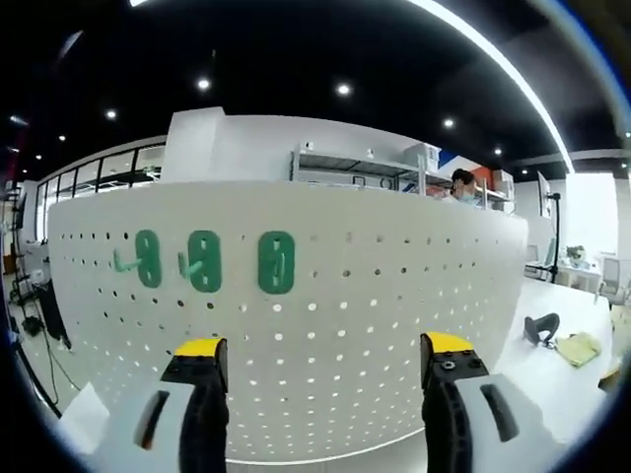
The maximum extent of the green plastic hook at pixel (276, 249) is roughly 4 cm.
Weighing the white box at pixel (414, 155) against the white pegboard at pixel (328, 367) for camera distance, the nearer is the white pegboard.
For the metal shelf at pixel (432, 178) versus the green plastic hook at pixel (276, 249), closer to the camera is the green plastic hook.
